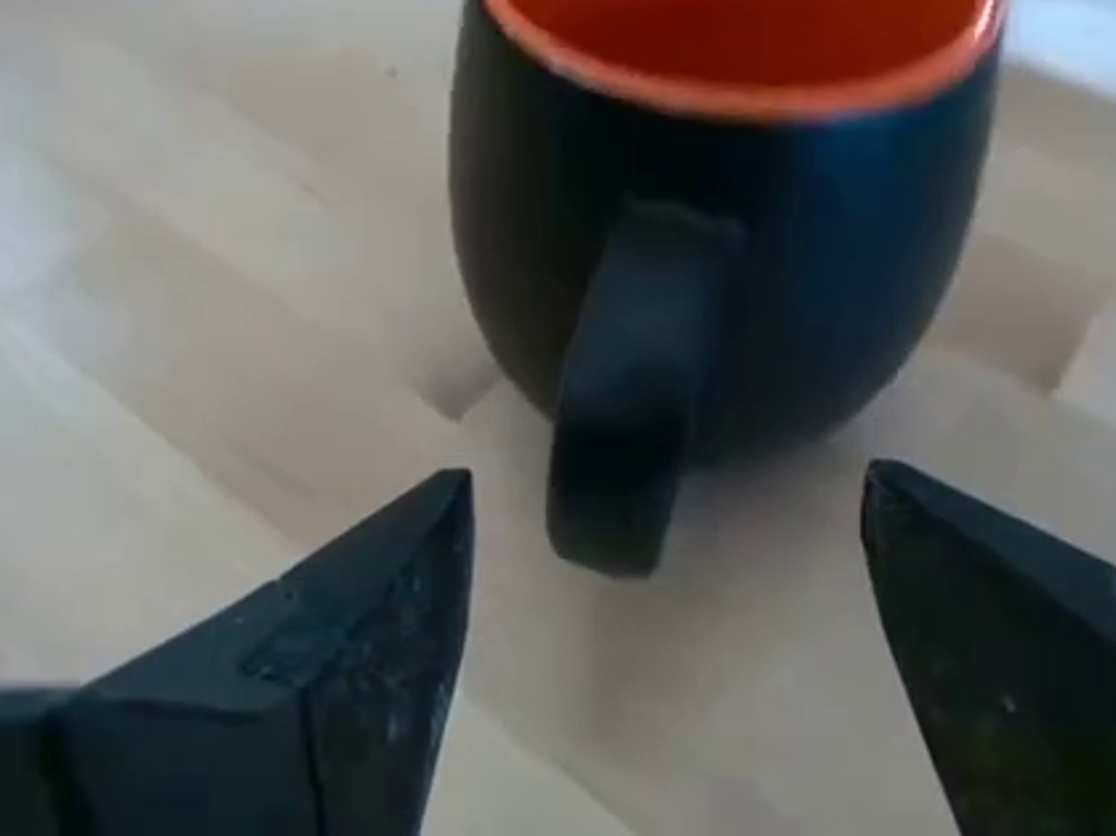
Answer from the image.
Ignoring the half of the frame that the black mug is missing from, which half remains to look at, right or left? Answer: Right.
Were the photo printed and hung upside down on a wall, which of the black mug or the handle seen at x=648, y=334 would be seen nearer the ceiling? Answer: The handle.
Is the strip of image to the left of the black mug narrower than the strip to its right? Answer: No.
If you read the image row by row starting at the bottom edge, which of the black mug or the handle comes up first? Answer: The handle.
